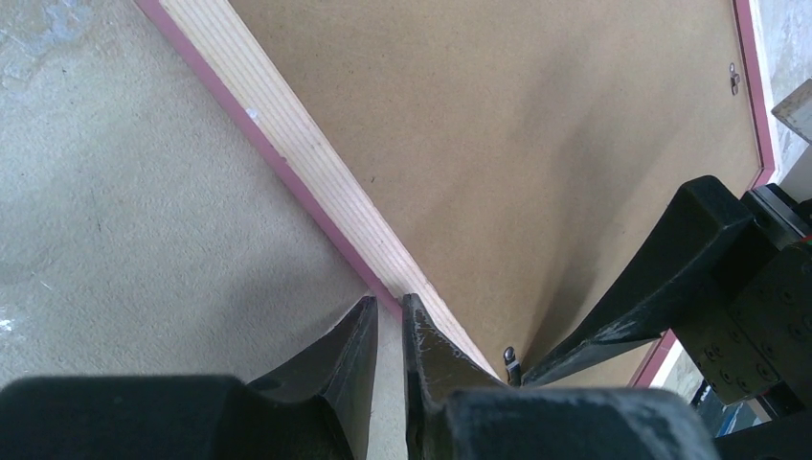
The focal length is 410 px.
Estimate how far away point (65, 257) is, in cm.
11.1
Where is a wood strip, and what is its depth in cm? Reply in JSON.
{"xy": [201, 24], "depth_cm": 11.2}
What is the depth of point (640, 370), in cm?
28.4
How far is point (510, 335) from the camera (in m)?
0.204
